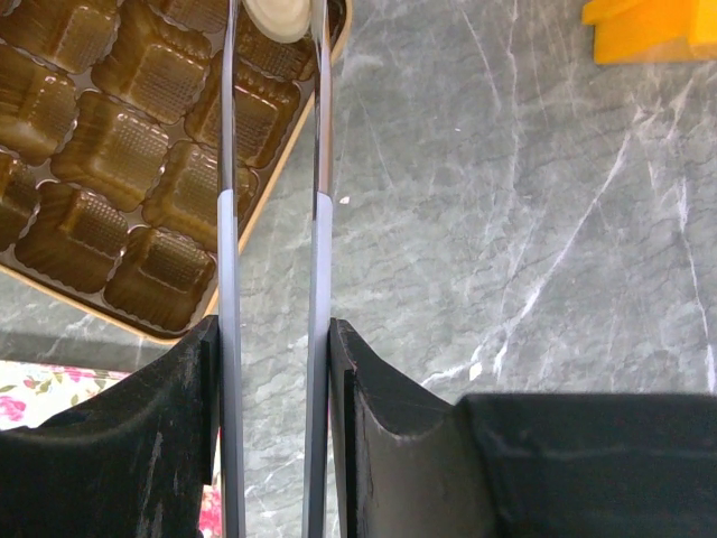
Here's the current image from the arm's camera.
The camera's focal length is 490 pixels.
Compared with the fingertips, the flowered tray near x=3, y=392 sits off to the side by 16.4 cm to the left.
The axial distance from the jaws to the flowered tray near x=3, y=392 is 4.1 cm.
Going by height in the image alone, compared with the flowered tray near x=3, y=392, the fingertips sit higher.
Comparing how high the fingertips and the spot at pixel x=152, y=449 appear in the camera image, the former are higher.
